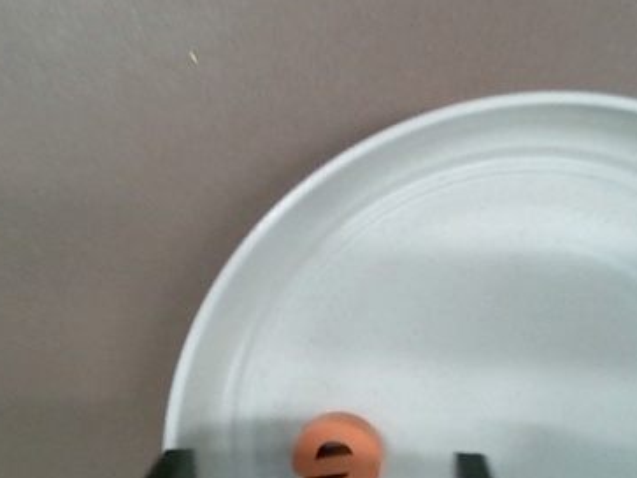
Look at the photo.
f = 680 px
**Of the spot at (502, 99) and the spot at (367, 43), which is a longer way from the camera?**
The spot at (367, 43) is farther.

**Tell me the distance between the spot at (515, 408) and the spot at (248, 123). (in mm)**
I'd say 111 millimeters.

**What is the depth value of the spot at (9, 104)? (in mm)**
It's about 196 millimeters away.

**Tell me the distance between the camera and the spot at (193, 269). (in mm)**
The camera is 199 millimeters from the spot at (193, 269).

